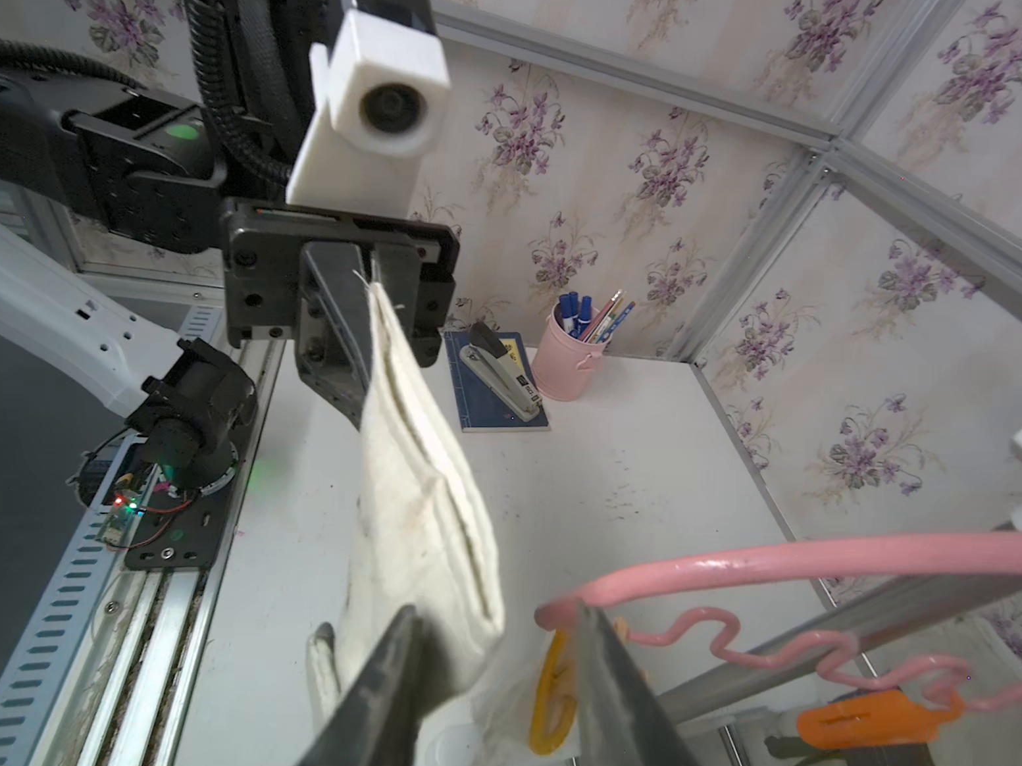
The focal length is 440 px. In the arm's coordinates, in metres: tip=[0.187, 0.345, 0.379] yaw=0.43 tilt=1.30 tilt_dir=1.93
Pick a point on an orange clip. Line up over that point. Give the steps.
Orange clip: pixel (879, 718)
Where the gripper would land: below the picture
Error right in the picture ≈ 0.221 m
Error up in the picture ≈ 0.020 m
Picture right, in the arm's axes = (cos(yaw), sin(yaw)) = (cos(0.43), sin(0.43)) = (0.909, 0.417)
Picture up, in the arm's axes = (-sin(yaw), cos(yaw)) = (-0.417, 0.909)
Move = error right × picture right + error up × picture up = 0.221 × (0.909, 0.417) + 0.020 × (-0.417, 0.909) = (0.193, 0.110) m
New position = tip + move = (0.187, 0.345) + (0.193, 0.110) = (0.380, 0.455) m
Length of the move = √(0.193² + 0.110²) = 0.222 m
Lined up before the move (within 0.02 m)? 0.222 ≥ 0.02, so no
